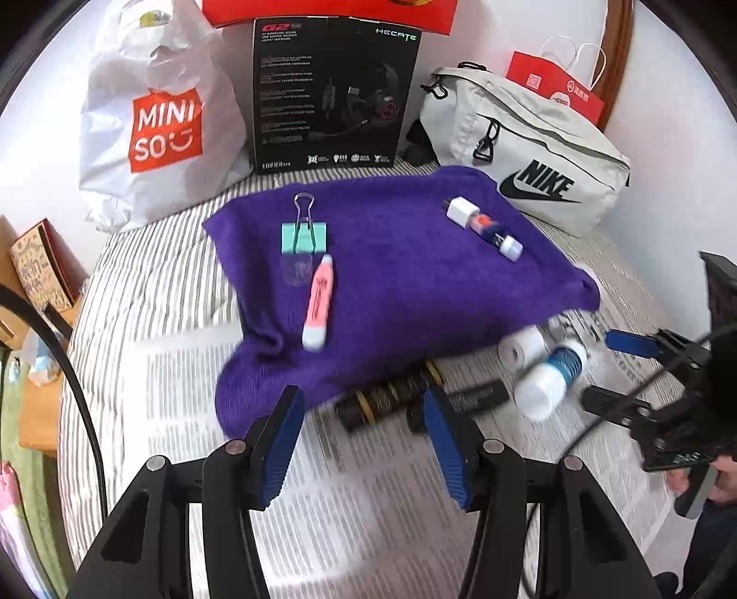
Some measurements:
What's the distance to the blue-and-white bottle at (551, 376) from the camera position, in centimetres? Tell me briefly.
The camera is 17.1 cm from the blue-and-white bottle at (551, 376).
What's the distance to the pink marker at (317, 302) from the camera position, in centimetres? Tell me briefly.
The camera is 20.8 cm from the pink marker at (317, 302).
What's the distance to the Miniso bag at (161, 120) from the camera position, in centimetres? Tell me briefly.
The camera is 17.0 cm from the Miniso bag at (161, 120).
